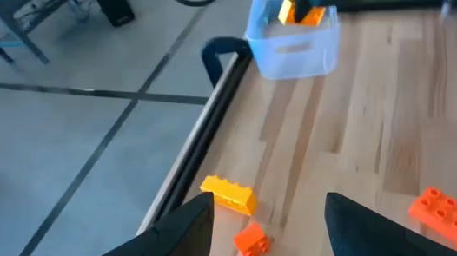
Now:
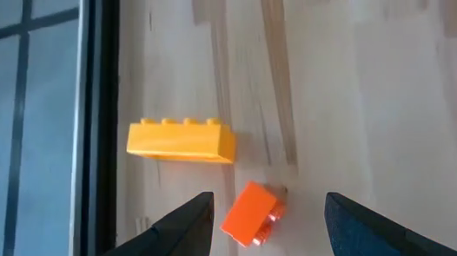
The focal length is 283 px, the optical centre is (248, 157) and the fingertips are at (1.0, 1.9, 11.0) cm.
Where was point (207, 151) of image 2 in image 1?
[240, 201]
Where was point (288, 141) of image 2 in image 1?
[284, 215]
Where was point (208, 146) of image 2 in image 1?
[242, 198]
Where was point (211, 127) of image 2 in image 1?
[247, 190]
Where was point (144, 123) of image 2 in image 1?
[214, 177]
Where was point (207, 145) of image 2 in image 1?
[241, 198]
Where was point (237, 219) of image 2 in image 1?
[242, 237]
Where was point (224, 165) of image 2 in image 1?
[245, 215]
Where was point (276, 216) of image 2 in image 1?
[262, 245]
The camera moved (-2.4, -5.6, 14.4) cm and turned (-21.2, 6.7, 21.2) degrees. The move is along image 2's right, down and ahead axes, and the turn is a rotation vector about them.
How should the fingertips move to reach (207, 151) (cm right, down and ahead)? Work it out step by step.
Same point in image 1: (240, 201)
Lens distortion: small
With the camera's turn undone = (240, 201) rotated by (21.2, -6.7, -21.2) degrees = (204, 103)
Shift in y = 103 - 151 = -48 px
Pixels from centre = 103 - 157 = -54 px
Depth = (focal length · move down - pixels from centre · move ahead) / shift = (283 · (-5.6) - (-54) · 14.4) / (-48) = (-1584.8 - (-777.6)) / (-48) = -807.2 / (-48) = 16.8 cm
Right of the camera = (x - centre x) · depth / focal length = (207 - 248) · 16.8 / 283 = -2.4 cm
Down from the camera = (y - centre y) · depth / focal length = (151 - 157) · 16.8 / 283 = -0.4 cm
Offset = (right, down, depth) - fingertips = (-2.4, -0.4, 16.8) - (1.0, 1.9, 11.0) = (-3.4, -2.3, 5.8) cm
Is that point where the fingertips would close? no
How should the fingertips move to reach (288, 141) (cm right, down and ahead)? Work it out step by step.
Same point in image 1: (284, 215)
Lens distortion: small
With the camera's turn undone = (284, 215) rotated by (21.2, -6.7, -21.2) degrees = (250, 101)
Shift in y = 101 - 141 = -40 px
Pixels from centre = 101 - 157 = -56 px
Depth = (focal length · move down - pixels from centre · move ahead) / shift = (283 · (-5.6) - (-56) · 14.4) / (-40) = (-1584.8 - (-806.4)) / (-40) = -778.4 / (-40) = 19.5 cm
Right of the camera = (x - centre x) · depth / focal length = (288 - 248) · 19.5 / 283 = 2.8 cm
Down from the camera = (y - centre y) · depth / focal length = (141 - 157) · 19.5 / 283 = -1.1 cm
Offset = (right, down, depth) - fingertips = (2.8, -1.1, 19.5) - (1.0, 1.9, 11.0) = (1.8, -3.0, 8.5) cm
Is that point where the fingertips would close? no
